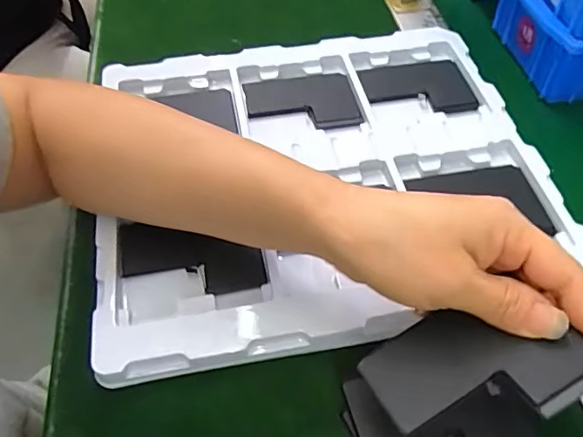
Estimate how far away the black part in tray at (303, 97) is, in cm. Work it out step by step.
Endpoints: (247, 111), (356, 98)
Physical span ≈ 9.3 cm
Span in pixels = √((356 − 247)² + (111 − 98)²) = 110 px
Focal length ≈ 510 px
Distance = focal length × physical span ÷ span in pixels = 510 × 9.3 ÷ 110 = 43.1 cm
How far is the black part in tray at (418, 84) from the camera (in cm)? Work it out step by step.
Endpoints: (365, 94), (469, 84)
Physical span ≈ 8.9 cm
Span in pixels = √((469 − 365)² + (94 − 84)²) = 104 px
Distance = focal length × physical span ÷ span in pixels = 510 × 8.9 ÷ 104 = 43.6 cm
